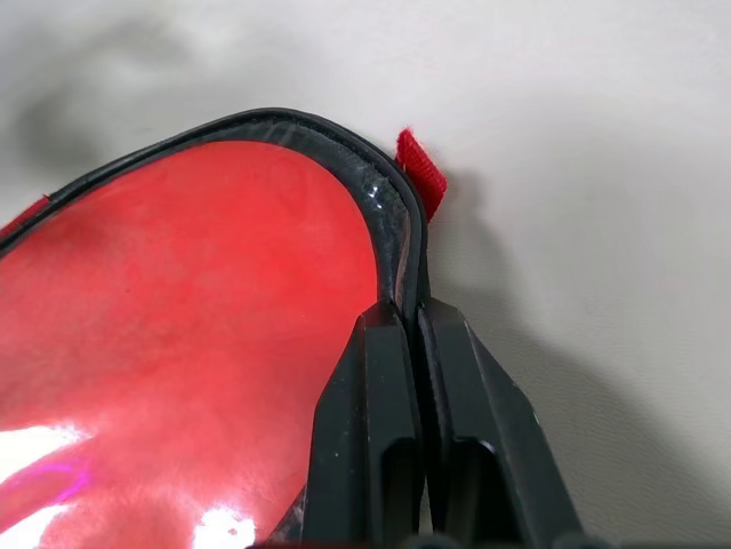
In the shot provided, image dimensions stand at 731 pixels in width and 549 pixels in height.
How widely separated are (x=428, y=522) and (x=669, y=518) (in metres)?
0.053

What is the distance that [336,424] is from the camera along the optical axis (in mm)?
64

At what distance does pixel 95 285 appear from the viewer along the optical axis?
0.476 feet

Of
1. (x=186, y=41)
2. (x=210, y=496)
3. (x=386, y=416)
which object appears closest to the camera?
(x=386, y=416)

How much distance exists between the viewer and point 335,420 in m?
0.064

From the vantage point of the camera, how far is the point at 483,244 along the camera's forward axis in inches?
4.92

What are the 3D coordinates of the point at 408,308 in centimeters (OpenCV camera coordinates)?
(1.0, 0.7, 8.9)

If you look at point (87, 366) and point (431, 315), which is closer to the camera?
point (431, 315)

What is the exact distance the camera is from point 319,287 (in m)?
0.114

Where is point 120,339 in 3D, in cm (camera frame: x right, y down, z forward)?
(-7.0, 1.9, 13.2)

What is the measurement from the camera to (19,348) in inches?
5.77

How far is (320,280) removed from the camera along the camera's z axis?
0.114 metres

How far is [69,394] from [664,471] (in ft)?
0.493

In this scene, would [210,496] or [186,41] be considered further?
[186,41]

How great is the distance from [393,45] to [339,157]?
0.080 metres

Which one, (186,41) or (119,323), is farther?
(186,41)

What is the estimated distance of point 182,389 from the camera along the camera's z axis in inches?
4.58

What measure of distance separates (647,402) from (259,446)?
0.086m

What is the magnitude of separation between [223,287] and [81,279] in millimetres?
58

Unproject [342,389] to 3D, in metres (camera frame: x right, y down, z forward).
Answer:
(-0.003, 0.017, 0.068)

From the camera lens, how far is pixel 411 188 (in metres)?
0.115

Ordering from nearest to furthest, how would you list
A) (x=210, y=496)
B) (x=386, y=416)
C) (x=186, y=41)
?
(x=386, y=416) → (x=210, y=496) → (x=186, y=41)

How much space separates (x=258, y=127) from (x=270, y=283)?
0.063 metres
